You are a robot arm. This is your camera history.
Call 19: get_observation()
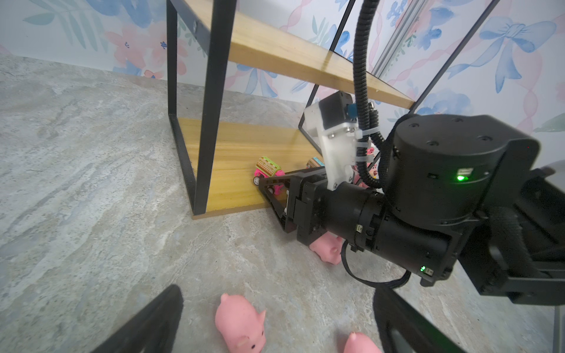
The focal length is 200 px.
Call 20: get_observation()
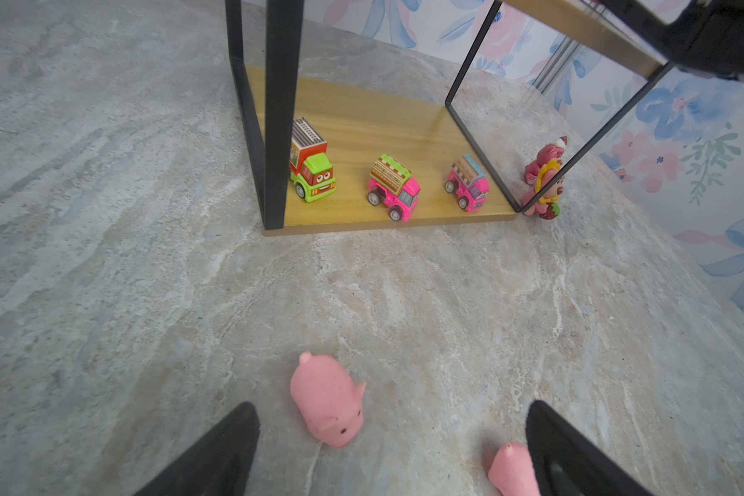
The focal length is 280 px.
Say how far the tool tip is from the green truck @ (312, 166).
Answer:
17.2 centimeters
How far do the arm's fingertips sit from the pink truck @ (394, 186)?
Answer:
17.8 centimeters
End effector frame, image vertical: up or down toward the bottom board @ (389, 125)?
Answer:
Up
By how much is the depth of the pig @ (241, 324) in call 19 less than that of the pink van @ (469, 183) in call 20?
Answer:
13.4 centimeters
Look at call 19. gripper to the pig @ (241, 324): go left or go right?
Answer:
Left
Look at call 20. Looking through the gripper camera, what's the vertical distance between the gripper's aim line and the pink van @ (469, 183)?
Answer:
2.0 centimeters up
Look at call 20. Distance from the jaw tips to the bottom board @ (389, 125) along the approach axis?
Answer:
30.3 centimeters
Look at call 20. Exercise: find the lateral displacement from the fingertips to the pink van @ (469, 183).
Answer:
8.2 centimeters right
